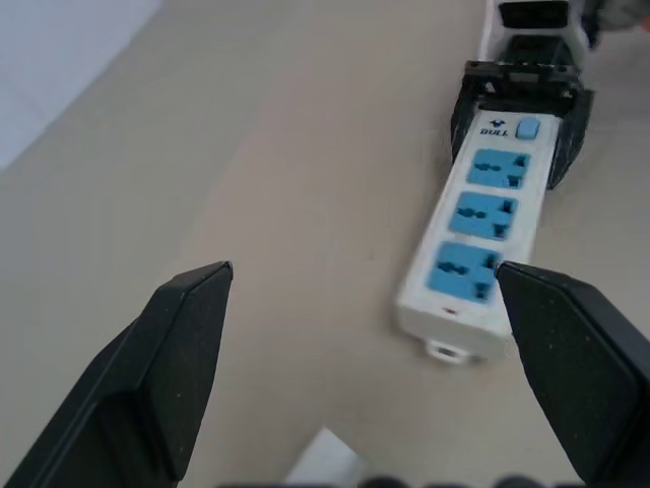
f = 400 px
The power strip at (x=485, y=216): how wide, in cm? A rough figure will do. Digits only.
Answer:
6
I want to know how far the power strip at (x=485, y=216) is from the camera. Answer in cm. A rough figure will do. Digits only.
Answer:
24
